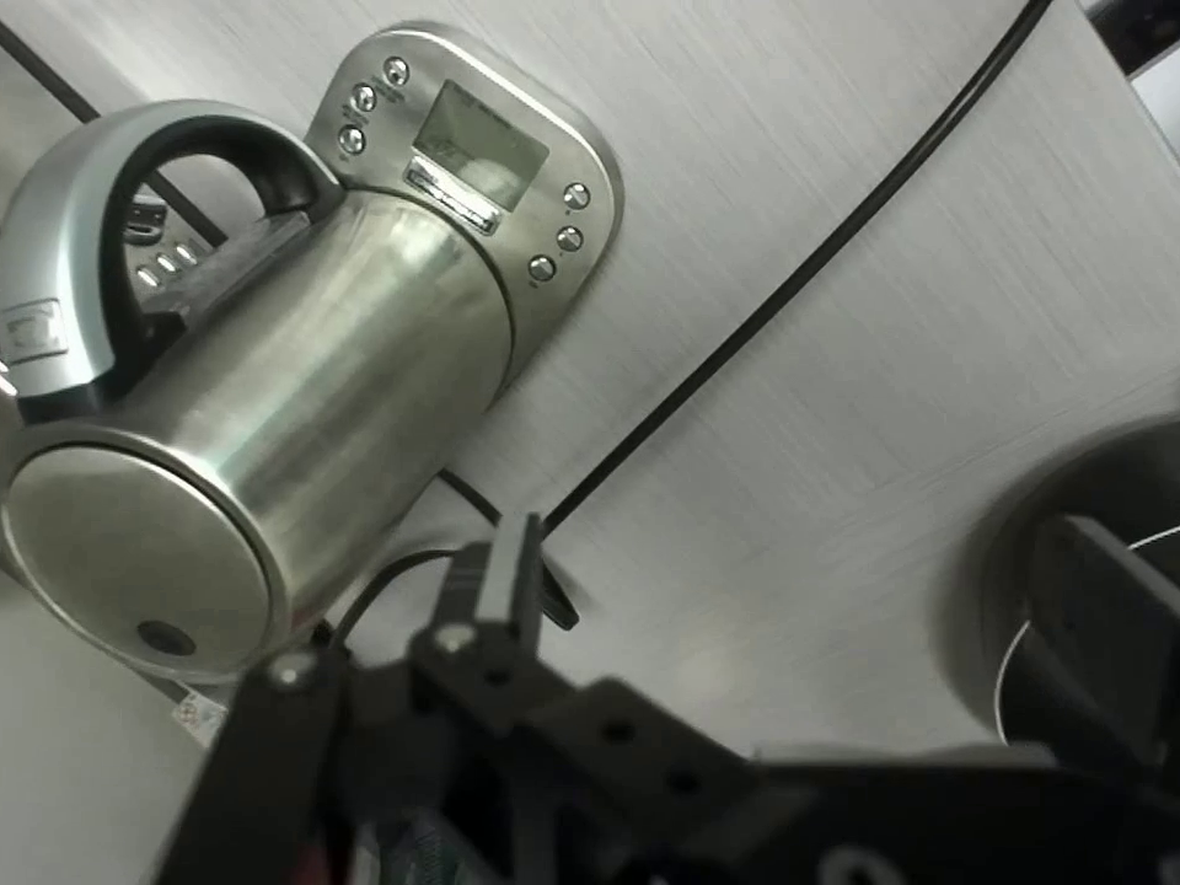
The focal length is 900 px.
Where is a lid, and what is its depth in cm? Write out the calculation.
Location: (128, 548)
Edges: (12, 479), (263, 641)
Apparent span = √((263 - 12)² + (641 - 479)²) = 299 px
Physical span ≈ 11.0 cm
Distance from the camera = focal length × physical span / apparent span = 900 × 11.0 / 299 = 33.1 cm
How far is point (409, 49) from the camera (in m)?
0.458
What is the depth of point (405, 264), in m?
0.454
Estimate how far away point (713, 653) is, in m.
0.647
